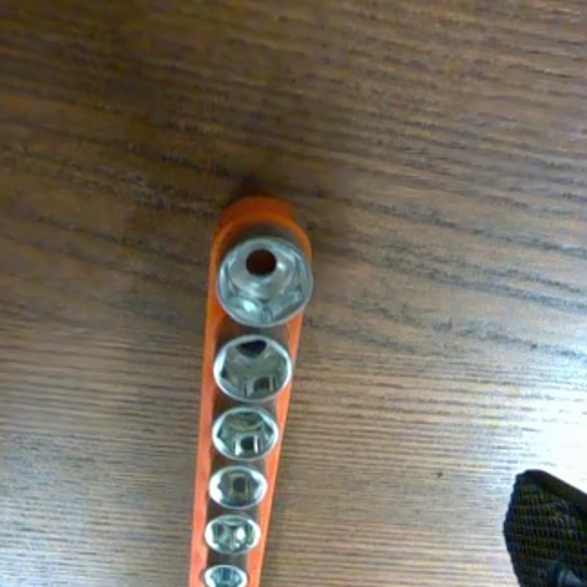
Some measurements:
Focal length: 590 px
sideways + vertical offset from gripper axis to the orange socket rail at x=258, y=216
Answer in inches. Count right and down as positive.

[0.2, -1.6]

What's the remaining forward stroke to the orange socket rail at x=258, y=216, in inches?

1.1

